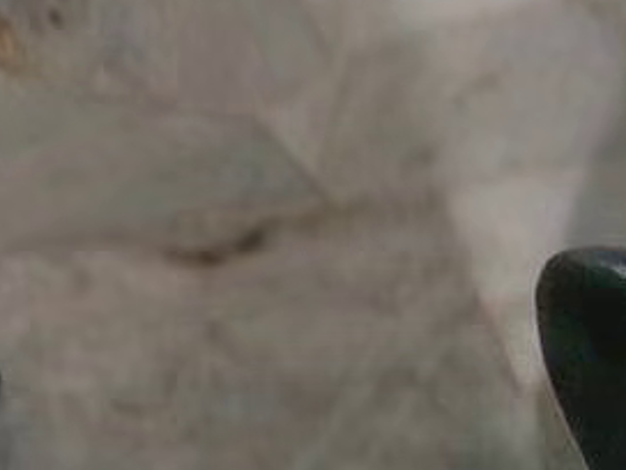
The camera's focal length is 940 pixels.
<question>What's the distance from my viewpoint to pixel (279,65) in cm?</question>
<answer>75.9 cm</answer>
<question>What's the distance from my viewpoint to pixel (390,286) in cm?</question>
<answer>71.3 cm</answer>
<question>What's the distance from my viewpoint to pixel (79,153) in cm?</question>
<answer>76.4 cm</answer>
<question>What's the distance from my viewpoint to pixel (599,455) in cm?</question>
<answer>9.7 cm</answer>
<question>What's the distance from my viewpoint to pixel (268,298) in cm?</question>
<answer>72.2 cm</answer>
